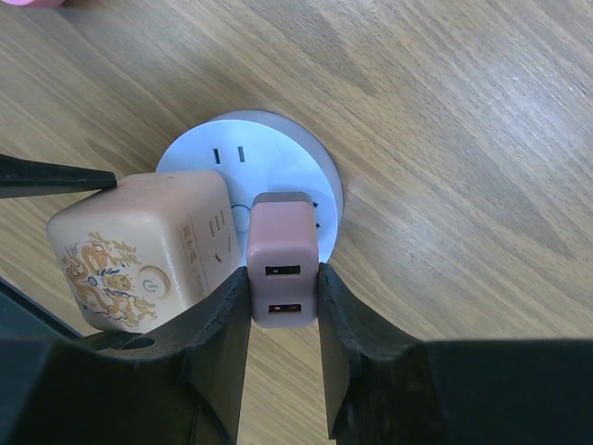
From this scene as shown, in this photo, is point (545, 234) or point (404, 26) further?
point (545, 234)

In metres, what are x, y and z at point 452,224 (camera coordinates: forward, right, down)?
(0.195, 0.083, 0.000)

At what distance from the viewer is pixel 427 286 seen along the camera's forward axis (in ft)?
0.709

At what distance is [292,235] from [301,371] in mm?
181

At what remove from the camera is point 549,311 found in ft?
0.670

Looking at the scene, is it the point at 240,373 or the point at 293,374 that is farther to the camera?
the point at 293,374

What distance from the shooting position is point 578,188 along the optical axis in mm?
172

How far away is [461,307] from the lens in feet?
0.711

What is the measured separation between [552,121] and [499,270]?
81 millimetres

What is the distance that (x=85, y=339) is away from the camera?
0.160 meters

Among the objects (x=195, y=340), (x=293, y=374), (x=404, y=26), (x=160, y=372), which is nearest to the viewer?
(x=160, y=372)

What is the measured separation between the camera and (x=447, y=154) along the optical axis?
0.588 feet

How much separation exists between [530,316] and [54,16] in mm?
313

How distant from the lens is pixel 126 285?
143mm

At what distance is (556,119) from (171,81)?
18.9 centimetres

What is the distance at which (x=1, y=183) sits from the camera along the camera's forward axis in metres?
0.120

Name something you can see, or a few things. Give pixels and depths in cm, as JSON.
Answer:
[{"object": "round white plastic socket disc", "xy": [279, 139], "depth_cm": 16.8}, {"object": "wooden counter", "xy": [445, 139], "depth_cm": 17.6}]

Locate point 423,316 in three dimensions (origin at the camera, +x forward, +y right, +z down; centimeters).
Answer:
(22.7, 7.8, 5.7)
